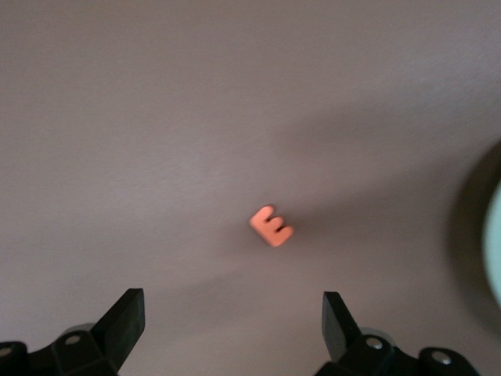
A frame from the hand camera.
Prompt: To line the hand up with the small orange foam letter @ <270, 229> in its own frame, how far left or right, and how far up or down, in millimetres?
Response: It's 24 millimetres right and 24 millimetres up in the gripper's frame.

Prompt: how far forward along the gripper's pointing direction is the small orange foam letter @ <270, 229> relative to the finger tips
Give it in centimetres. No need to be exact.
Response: 9 centimetres ahead.

